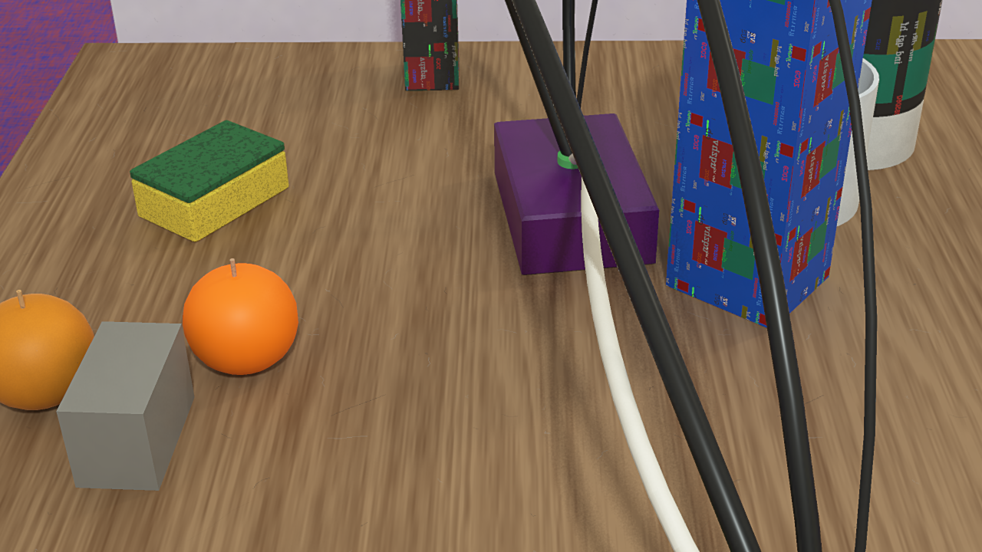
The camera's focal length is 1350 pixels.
Distance of the block at (126,405) from the lens in cm? Tell me briefly.
=> Somewhere near 63.9 cm.
Distance of the sponge at (209,179) from the lens in cm? Tell me briefly.
=> Somewhere near 84.0 cm.
Distance of the spot at (103,336) from the lens in cm? Tell me briefly.
=> Somewhere near 68.4 cm.
Distance of the spot at (472,81) from the lens in cm? Tell me briefly.
=> Somewhere near 102.7 cm.
Distance of the spot at (897,87) from the lens in cm? Tell me briefly.
=> Somewhere near 87.7 cm.
